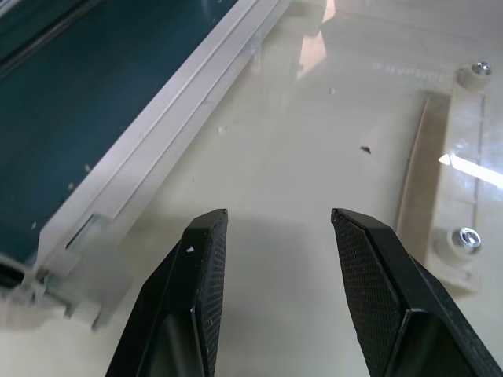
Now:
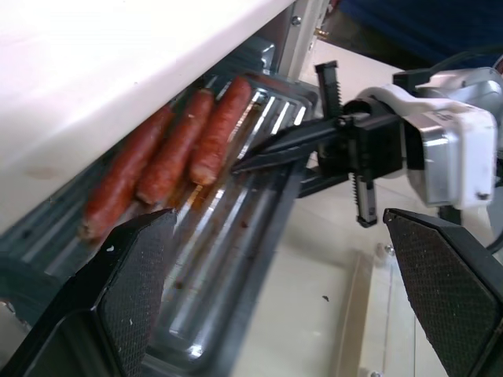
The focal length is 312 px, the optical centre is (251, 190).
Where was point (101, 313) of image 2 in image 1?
on the gripper
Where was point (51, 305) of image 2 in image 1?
on the gripper
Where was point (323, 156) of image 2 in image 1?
out of view
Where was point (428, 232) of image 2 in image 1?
on the gripper
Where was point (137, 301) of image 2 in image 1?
on the gripper
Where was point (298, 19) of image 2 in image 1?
out of view
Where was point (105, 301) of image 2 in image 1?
on the gripper
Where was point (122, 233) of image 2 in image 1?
on the gripper
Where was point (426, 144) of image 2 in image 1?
out of view
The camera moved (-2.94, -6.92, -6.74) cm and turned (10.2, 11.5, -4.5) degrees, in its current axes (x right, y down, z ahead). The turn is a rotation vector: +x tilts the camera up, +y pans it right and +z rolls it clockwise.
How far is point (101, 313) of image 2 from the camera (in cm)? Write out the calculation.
Same point in image 1: it moves with the camera, so can't triangulate
Depth ≈ 5.7 cm
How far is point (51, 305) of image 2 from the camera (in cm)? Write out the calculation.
Same point in image 1: it moves with the camera, so can't triangulate
Depth ≈ 5.8 cm
